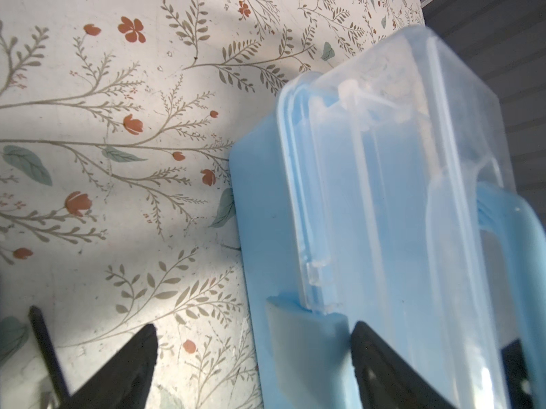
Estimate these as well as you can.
[INFO] point (312, 177) depth (from camera): 10.8 centimeters
[INFO] point (348, 380) depth (from camera): 9.6 centimeters
[INFO] point (525, 83) depth (from camera): 48.7 centimeters
